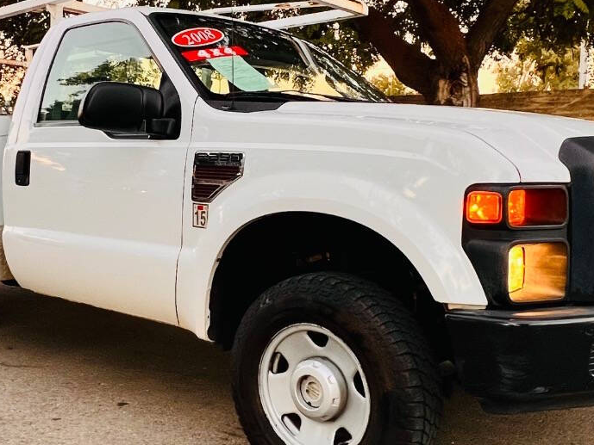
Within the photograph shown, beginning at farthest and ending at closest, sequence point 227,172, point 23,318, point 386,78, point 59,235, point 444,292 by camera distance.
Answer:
1. point 386,78
2. point 23,318
3. point 59,235
4. point 227,172
5. point 444,292

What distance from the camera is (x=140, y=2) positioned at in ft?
38.6

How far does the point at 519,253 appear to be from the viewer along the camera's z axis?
2.76m

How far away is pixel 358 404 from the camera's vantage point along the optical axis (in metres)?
3.05

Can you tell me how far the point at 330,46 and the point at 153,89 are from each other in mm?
8205

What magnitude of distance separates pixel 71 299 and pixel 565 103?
9.45 meters

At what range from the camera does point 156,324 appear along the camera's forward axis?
587 centimetres

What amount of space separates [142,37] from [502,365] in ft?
7.72

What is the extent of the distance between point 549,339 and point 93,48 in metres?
2.79

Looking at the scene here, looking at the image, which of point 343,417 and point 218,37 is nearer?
point 343,417

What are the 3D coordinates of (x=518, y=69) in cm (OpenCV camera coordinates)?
(837, -582, 3040)

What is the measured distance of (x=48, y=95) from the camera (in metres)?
4.34

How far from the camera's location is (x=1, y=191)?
4510 millimetres

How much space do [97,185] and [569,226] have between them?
2245mm

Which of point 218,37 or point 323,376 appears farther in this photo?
point 218,37

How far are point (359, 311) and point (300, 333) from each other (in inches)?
13.9

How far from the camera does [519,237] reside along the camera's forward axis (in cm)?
276

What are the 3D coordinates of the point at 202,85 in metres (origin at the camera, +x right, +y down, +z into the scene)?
(-0.45, -0.64, 3.67)

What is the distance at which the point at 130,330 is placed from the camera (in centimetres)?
567

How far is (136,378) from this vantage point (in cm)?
456

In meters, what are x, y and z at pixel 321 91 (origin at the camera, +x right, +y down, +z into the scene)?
(0.12, -0.68, 4.12)

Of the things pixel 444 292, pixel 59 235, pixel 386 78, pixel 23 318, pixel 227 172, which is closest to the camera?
pixel 444 292

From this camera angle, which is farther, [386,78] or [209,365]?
[386,78]
